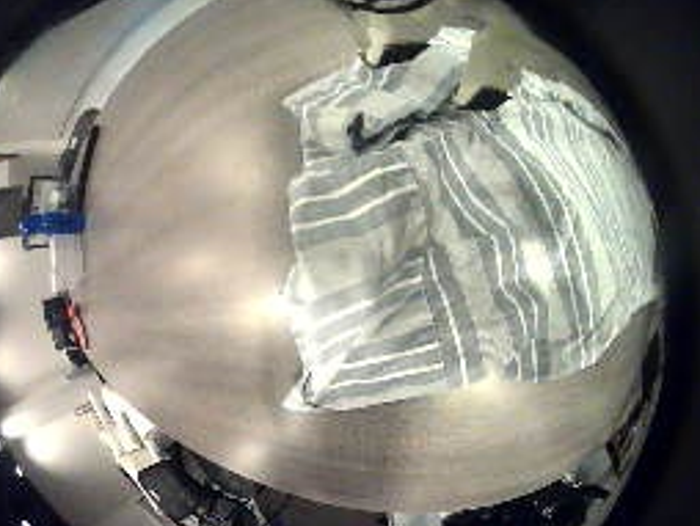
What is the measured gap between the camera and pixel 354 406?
12.5 centimetres

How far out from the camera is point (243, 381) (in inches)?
7.27

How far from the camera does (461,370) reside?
0.363 feet

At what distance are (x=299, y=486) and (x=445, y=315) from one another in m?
0.301

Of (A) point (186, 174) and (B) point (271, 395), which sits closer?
(B) point (271, 395)

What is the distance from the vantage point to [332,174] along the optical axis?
4.27 inches

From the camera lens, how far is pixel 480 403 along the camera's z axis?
5.70 inches

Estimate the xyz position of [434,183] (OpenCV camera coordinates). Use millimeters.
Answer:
(53, -50, 127)

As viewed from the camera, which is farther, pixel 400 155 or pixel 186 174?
pixel 186 174

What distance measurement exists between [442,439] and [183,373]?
0.342 meters

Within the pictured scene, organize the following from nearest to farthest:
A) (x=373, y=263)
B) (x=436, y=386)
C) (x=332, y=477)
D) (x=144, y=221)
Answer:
1. (x=373, y=263)
2. (x=436, y=386)
3. (x=332, y=477)
4. (x=144, y=221)

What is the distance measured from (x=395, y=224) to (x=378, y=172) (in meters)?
0.028

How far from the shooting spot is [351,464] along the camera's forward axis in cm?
16.2

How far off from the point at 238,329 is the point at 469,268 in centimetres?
21.1

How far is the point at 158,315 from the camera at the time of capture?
0.694 ft

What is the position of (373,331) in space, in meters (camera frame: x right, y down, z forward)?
(0.016, 0.043, 0.128)

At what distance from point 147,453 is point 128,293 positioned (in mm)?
2047

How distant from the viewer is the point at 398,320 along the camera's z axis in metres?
0.128

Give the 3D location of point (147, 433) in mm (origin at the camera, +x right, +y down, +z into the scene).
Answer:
(-1195, 999, 555)

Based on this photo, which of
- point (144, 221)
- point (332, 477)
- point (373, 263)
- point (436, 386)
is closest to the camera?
point (373, 263)

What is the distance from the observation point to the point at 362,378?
0.404ft

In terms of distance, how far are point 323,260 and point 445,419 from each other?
183 mm

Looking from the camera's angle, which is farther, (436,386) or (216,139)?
(216,139)
